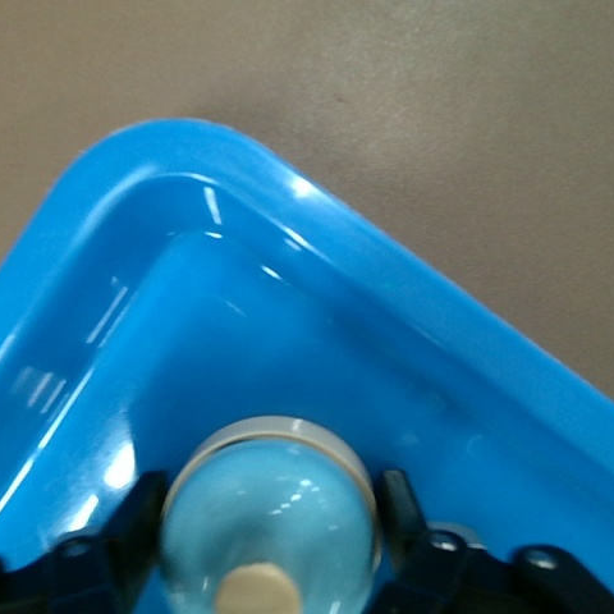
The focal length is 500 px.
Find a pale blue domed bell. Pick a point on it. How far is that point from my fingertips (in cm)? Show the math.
Where the fingertips would meet: at (273, 489), depth ≈ 16.4 cm
Pale blue domed bell: at (271, 504), depth ≈ 11.8 cm
Ahead = object depth - fingertip depth = 11.8 - 16.4 = -4.6 cm
Right of the fingertips ≈ 0.3 cm
Down from the fingertips ≈ -1.3 cm
Distance = √(ahead² + right² + down²) = √((-4.6)² + 0.3² + (-1.3)²) = 4.8 cm
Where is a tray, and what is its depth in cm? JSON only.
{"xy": [276, 255], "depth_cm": 13.8}
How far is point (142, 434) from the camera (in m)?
0.152
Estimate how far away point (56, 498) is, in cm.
15.3
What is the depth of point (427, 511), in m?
0.152
